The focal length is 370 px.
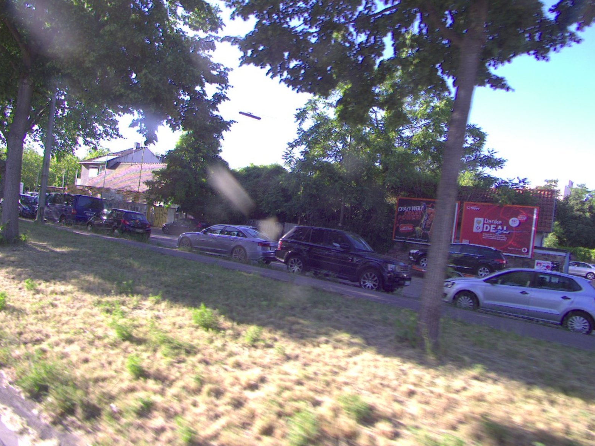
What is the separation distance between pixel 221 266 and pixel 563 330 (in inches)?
361

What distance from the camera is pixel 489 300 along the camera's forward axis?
938 cm

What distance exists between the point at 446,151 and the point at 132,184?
1719 inches

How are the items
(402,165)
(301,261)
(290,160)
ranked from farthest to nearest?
(290,160)
(402,165)
(301,261)

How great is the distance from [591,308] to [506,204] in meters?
13.6

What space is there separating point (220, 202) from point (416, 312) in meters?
27.0

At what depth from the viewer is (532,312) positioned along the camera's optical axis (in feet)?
29.1

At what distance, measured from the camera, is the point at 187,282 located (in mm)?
7657

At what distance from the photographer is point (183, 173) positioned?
105 feet

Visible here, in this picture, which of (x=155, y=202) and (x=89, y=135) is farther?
(x=155, y=202)

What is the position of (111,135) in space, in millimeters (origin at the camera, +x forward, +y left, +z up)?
(27429, 13216, 5966)

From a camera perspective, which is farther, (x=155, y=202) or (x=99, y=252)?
(x=155, y=202)

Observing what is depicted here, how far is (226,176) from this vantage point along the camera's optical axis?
112 feet

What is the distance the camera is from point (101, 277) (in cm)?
727

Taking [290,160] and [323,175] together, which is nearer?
[323,175]

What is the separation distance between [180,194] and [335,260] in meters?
21.7

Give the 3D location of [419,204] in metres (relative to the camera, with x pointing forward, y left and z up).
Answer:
(23.04, -7.62, 1.08)

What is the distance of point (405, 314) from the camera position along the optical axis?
686cm

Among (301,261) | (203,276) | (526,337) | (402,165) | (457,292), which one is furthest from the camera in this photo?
(402,165)

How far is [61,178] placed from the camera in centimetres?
8024

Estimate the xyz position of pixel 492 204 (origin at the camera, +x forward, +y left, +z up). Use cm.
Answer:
(2375, -1268, 116)

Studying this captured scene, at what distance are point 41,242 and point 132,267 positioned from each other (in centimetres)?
473

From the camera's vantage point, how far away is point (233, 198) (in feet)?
99.0
